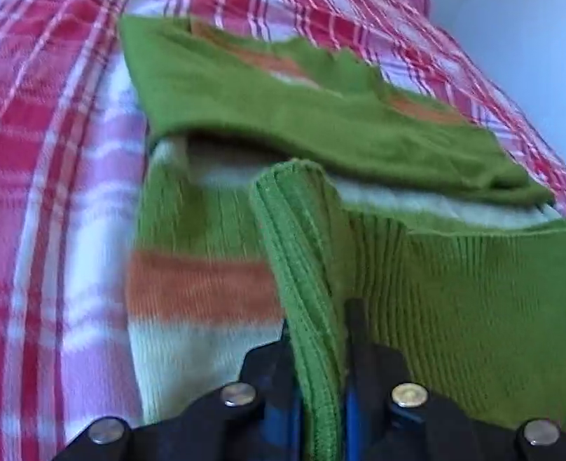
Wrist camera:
Depth-wise, the spot at pixel column 476, row 46 or the spot at pixel column 272, row 111: which comes first? Reply in plain English.
Of the spot at pixel column 476, row 46 and the spot at pixel column 272, row 111, the camera is closer to the spot at pixel column 272, row 111.
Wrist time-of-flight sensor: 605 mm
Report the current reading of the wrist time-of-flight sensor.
605 mm
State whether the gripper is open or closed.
Closed on the fabric
Quick one: depth of the point at column 477, row 299? Reply in plain English.
Seen from the camera, the point at column 477, row 299 lies at a depth of 0.177 m.
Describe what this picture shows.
A dark gripper with metal screws pinches a fold of a green ribbed knit garment with orange and pale stripes, which lies partly folded on a red, white and purple plaid cloth.
